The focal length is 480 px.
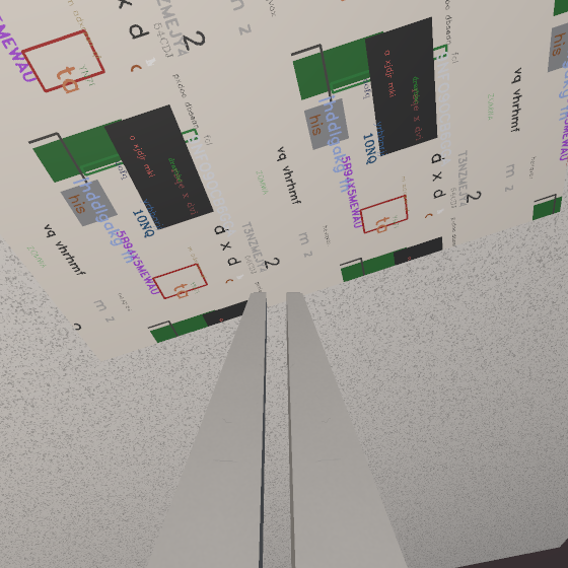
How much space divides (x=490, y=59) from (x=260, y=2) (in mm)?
112

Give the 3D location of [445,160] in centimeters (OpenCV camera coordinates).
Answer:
(8.6, -6.6, 25.3)

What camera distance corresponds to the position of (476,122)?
243mm

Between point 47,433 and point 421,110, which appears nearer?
point 421,110

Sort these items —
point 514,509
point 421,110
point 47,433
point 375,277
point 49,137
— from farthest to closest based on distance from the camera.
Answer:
point 514,509
point 47,433
point 375,277
point 421,110
point 49,137

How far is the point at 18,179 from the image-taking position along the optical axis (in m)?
0.22

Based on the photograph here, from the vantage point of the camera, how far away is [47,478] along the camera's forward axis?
0.36 meters

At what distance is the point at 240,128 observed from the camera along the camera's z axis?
0.729ft

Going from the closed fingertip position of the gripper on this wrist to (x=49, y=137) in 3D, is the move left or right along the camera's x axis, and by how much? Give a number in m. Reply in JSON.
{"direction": "left", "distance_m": 0.101}

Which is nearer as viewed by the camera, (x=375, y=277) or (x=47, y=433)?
(x=375, y=277)

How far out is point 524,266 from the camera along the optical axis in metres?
0.31

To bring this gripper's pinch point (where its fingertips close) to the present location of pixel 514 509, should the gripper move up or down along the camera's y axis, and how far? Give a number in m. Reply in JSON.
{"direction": "down", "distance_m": 0.260}

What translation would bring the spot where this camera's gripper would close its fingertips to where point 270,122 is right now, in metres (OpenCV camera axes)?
(-0.004, -0.082, 0.079)

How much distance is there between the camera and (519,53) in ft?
0.74

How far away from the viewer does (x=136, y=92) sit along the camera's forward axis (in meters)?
0.20

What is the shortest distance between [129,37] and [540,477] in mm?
566

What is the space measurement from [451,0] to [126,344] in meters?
0.25

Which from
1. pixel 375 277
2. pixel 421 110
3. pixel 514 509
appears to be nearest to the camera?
pixel 421 110

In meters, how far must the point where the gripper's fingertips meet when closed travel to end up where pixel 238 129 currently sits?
0.11

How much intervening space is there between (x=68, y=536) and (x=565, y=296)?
447mm

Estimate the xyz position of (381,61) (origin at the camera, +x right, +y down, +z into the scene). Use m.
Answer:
(0.044, -0.101, 0.215)

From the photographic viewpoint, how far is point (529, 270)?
1.041ft

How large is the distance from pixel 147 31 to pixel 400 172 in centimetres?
13.8

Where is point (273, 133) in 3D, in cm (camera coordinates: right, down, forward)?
(-0.5, -7.2, 22.6)

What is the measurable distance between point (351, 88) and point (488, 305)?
18.9 centimetres

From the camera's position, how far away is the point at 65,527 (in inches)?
15.87
